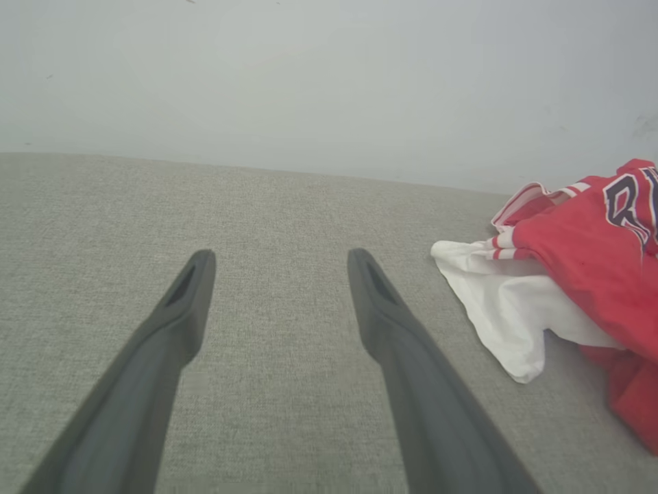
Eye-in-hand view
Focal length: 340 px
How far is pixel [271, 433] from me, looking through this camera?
Close to 16.3 cm.
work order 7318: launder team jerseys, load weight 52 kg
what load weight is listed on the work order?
52 kg
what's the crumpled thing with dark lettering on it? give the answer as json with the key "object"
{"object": "garment"}
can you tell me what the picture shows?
two dark gripper fingers reach over a grey textured surface, with a pale wall behind and a rumpled red and white piece of clothing on the right.
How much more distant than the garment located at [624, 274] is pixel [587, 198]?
Roughly 3.4 cm farther from the camera.
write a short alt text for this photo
a gripper over a grey fabric-like surface with a crumpled red and white garment off to the right.
